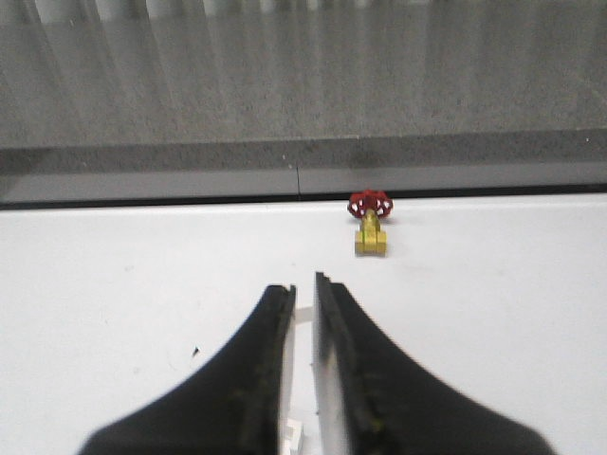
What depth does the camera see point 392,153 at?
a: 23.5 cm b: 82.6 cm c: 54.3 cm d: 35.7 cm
c
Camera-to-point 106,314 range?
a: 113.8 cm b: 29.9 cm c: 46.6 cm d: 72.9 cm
c
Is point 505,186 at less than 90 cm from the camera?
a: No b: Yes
b
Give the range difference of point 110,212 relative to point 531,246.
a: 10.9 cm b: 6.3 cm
a
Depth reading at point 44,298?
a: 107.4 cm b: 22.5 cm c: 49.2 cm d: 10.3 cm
c
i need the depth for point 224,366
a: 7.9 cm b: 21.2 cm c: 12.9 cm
a
